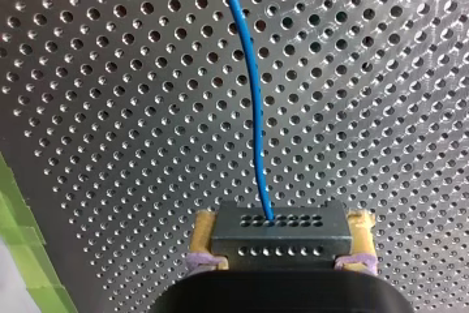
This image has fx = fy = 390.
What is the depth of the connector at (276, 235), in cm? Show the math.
Actual span: about 3.9 cm
Endpoints: (211, 235), (351, 235)
Apparent span = 351 - 211 = 140 px
Distance from the camera = focal length * actual span / apparent span = 390 * 3.9 / 140 = 10.9 cm
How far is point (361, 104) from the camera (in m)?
0.33
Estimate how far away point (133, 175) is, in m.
0.37
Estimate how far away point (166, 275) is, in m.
0.45
